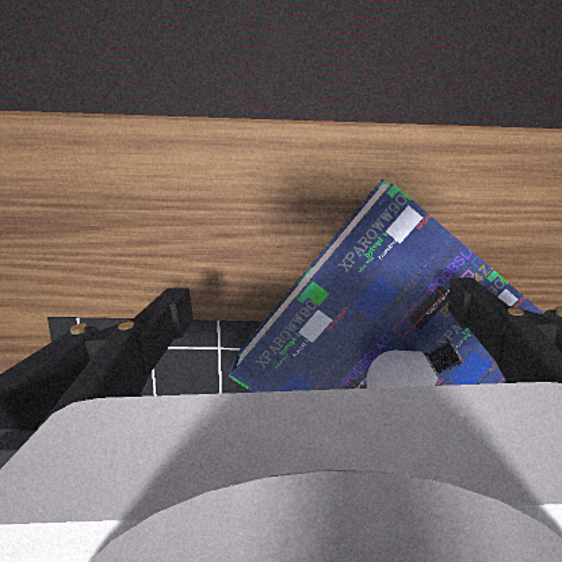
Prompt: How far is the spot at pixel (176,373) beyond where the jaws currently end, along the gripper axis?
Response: Around 4.5 cm

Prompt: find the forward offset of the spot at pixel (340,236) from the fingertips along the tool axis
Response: Around 4.7 cm

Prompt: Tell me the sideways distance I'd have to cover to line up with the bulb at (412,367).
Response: Right by 4.2 cm

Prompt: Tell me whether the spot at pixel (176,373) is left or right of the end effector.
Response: Left

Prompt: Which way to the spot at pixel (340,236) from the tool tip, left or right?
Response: Right

